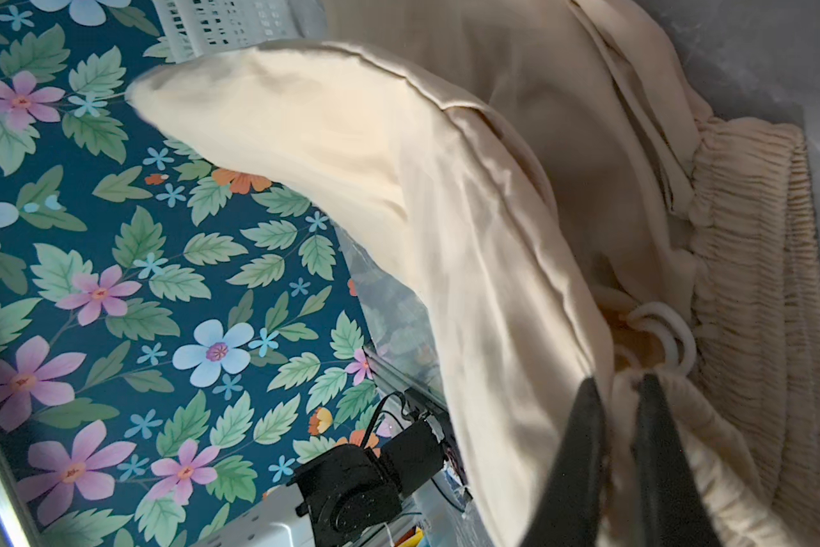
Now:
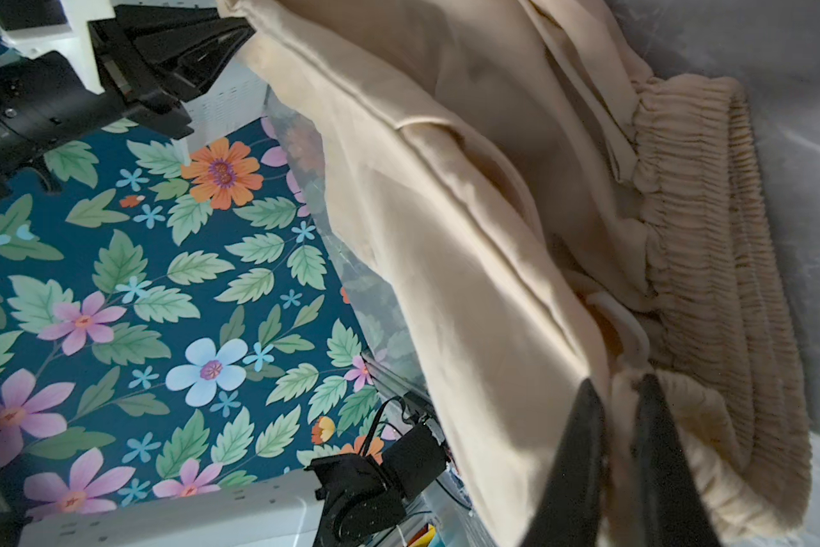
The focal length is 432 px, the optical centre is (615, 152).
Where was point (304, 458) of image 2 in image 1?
[300, 448]
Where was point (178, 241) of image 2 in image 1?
[196, 222]
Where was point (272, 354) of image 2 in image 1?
[276, 341]
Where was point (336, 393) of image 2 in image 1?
[335, 384]
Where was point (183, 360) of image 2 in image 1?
[191, 340]
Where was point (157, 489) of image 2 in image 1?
[154, 466]
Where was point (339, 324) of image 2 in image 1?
[344, 315]
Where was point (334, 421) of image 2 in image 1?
[331, 413]
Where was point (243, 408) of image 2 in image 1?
[244, 392]
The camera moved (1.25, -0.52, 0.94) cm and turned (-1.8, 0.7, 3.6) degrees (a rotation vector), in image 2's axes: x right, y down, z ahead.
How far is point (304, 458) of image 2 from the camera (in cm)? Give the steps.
Same point in image 1: (300, 448)
Lens distortion: small, but non-square pixels can throw off triangulation
Depth ~ 70.1 cm
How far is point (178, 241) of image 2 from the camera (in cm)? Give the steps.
Same point in image 1: (196, 222)
Lens distortion: small
With the camera's turn undone = (196, 222) rotated by (1.8, -0.7, -3.6) degrees = (193, 235)
Parallax in x = 193 - 178 = 15 px
Pixels from centre = 193 - 615 = -422 px
Depth = (focal length * move right - pixels from centre * move ahead) / parallax = (432 * 1.25 - (-422) * 0.94) / 15 = (540 - (-396.68)) / 15 = 936.68 / 15 = 62.4 cm
